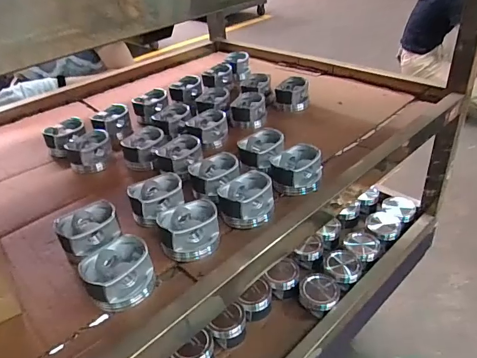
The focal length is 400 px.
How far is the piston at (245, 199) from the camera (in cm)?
55.6
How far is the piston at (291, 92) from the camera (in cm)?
83.6
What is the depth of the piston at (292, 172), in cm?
60.5
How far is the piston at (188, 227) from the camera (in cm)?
51.2
